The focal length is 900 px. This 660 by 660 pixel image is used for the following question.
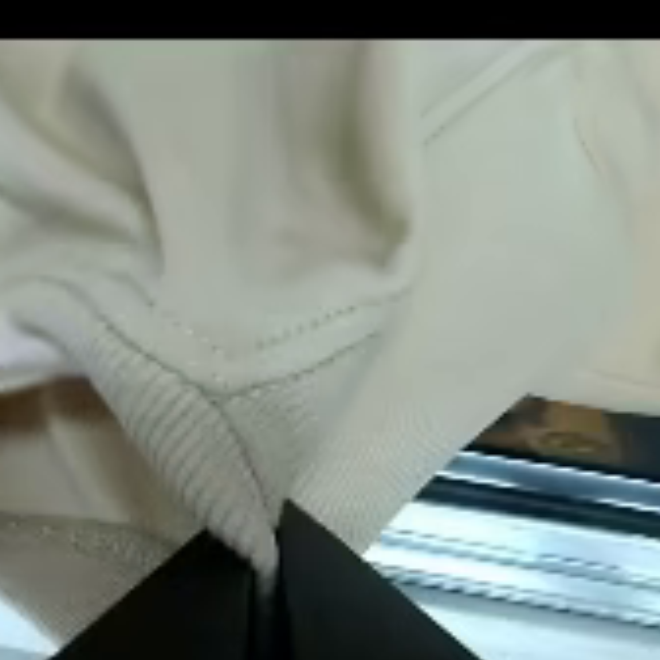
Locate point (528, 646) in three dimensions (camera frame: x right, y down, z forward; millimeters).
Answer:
(87, 138, 390)

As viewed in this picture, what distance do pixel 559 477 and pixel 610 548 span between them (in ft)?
0.124

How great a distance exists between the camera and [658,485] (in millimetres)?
373

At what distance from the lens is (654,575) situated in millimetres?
380

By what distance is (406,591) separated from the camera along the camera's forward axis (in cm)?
39.0

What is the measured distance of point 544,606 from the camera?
38.6cm

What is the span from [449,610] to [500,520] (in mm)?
47

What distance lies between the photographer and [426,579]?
38.9 centimetres

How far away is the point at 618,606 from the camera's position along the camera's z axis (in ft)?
1.257

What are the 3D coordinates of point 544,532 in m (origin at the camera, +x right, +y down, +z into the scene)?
(0.090, 0.085, 0.381)

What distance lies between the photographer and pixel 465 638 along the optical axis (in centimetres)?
39.2

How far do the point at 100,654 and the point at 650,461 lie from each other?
0.935 feet

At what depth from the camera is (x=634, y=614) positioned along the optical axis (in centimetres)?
38.3

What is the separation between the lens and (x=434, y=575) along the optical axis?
15.26 inches

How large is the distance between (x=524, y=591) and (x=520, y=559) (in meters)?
0.015

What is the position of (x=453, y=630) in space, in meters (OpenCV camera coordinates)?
(0.055, 0.132, 0.391)
